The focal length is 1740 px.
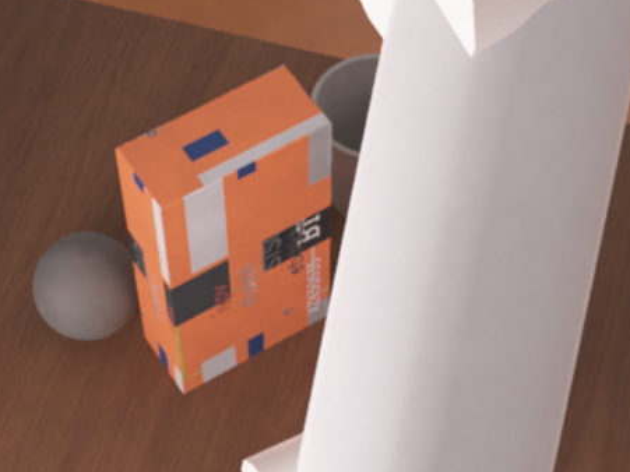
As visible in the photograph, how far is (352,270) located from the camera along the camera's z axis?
0.357 m

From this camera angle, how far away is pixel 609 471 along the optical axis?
2.867 ft

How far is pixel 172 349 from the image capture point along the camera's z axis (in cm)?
87.0

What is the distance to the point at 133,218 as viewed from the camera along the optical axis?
2.658ft

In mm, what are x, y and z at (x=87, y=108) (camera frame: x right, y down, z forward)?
(-131, -74, 1001)

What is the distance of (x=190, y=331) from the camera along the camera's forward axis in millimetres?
852

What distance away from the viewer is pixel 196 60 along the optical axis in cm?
102.0

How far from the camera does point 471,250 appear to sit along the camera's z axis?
342 millimetres

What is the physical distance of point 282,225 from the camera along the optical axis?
32.55 inches

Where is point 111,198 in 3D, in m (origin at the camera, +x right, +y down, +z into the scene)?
(-0.113, -0.021, 0.965)

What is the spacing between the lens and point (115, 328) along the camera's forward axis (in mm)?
892
